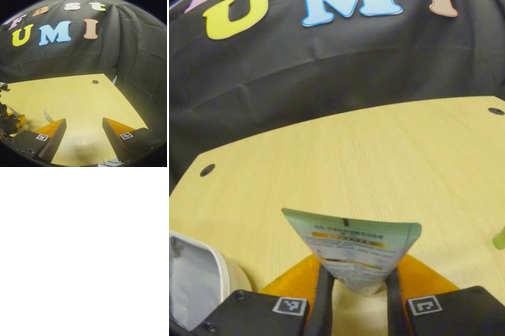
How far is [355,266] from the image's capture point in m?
0.086

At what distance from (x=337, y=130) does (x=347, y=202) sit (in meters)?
0.271

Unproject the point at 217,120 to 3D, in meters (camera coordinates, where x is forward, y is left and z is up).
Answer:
(0.788, 0.619, 0.269)

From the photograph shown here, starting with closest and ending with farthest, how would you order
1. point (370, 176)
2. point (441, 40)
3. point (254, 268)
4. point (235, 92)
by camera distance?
point (254, 268) < point (370, 176) < point (441, 40) < point (235, 92)

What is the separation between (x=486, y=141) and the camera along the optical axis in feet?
1.061

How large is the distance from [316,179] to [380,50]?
0.644 meters

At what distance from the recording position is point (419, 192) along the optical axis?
10.49 inches

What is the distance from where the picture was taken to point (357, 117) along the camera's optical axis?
0.542m

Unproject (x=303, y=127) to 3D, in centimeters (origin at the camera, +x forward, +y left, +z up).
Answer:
(56.1, 10.6, 14.0)

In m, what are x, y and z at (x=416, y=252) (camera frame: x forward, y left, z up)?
(0.194, -0.094, -0.119)

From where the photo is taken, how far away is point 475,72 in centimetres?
57.6

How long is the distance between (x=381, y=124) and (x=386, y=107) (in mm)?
143

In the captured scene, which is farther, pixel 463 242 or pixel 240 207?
pixel 240 207

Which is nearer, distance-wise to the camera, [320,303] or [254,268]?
[320,303]

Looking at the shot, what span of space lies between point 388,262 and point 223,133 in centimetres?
99.4

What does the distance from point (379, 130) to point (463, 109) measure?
12.08 inches

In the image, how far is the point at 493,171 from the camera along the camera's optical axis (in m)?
0.255

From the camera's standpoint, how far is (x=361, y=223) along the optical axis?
2.75 inches

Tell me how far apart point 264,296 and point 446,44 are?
3.167ft

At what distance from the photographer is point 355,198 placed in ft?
0.952

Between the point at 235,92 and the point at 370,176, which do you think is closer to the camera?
the point at 370,176

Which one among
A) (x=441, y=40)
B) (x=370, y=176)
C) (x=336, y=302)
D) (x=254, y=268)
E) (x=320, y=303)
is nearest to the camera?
(x=320, y=303)

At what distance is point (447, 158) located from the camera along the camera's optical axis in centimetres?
31.1
